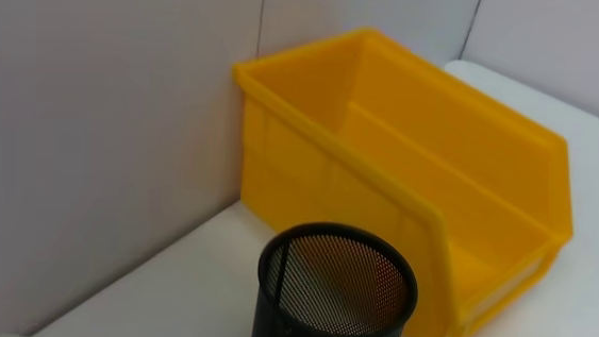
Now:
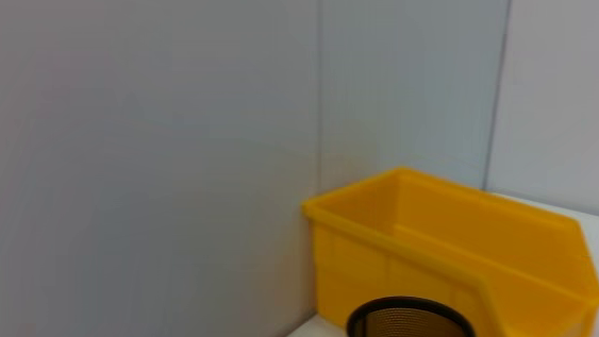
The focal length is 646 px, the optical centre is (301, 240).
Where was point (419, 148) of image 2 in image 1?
[396, 2]
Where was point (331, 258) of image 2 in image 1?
[262, 143]
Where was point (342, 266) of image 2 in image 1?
[274, 155]
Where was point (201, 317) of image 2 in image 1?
[83, 208]
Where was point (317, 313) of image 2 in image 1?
[241, 200]
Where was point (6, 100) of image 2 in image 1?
out of view
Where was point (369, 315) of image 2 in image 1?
[293, 241]
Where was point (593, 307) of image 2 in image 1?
[558, 246]
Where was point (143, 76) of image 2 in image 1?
out of view
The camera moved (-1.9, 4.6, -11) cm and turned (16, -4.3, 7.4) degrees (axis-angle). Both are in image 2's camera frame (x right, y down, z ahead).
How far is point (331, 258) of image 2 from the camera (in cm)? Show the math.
In image 1: (262, 143)
Lens distortion: small
Corrected for the turn = (262, 143) rotated by (-16, 4.3, -7.4) degrees = (310, 327)
Disparity in y = 327 - 258 = 69 px
Pixels from centre = 327 - 240 = 87 px
Depth = (focal length * move down - pixels from centre * move ahead) / disparity = (646 * 4.6 - 87 * (-11)) / 69 = (2971.6 - (-957)) / 69 = 3928.6 / 69 = 56.9 cm
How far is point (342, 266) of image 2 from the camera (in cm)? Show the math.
In image 1: (274, 155)
Lens distortion: small
Corrected for the turn = (274, 155) rotated by (-16, 4.3, -7.4) degrees = (324, 337)
Disparity in y = 337 - 266 = 71 px
Pixels from centre = 337 - 240 = 97 px
Depth = (focal length * move down - pixels from centre * move ahead) / disparity = (646 * 4.6 - 97 * (-11)) / 71 = (2971.6 - (-1067)) / 71 = 4038.6 / 71 = 56.9 cm
